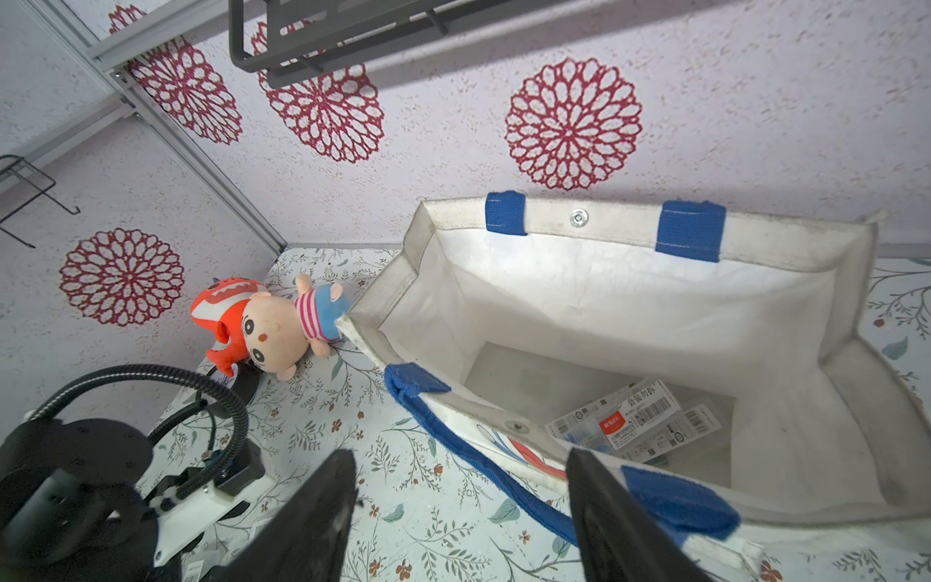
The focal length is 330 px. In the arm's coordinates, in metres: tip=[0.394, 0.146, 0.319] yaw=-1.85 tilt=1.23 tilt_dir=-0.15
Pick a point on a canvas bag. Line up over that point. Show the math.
Canvas bag: pixel (715, 299)
Spot straight below the gripper: (568, 565)
Error right in the image ~ 0.144 m
Error up in the image ~ 0.123 m
Image right, in the arm's axes = (cos(yaw), sin(yaw)) = (cos(-1.85), sin(-1.85)) = (-0.276, -0.961)
Image up, in the arm's axes = (-sin(yaw), cos(yaw)) = (0.961, -0.276)
Move = error right * image right + error up * image up = 0.144 * (-0.276, -0.961) + 0.123 * (0.961, -0.276) = (0.078, -0.172) m
Goal = tip + move = (0.394, 0.146) + (0.078, -0.172) = (0.472, -0.026) m
Distance to move = sqrt(0.078**2 + (-0.172)**2) = 0.189 m
Lined up before moving (within 0.02 m)? 0.189 >= 0.02, so no
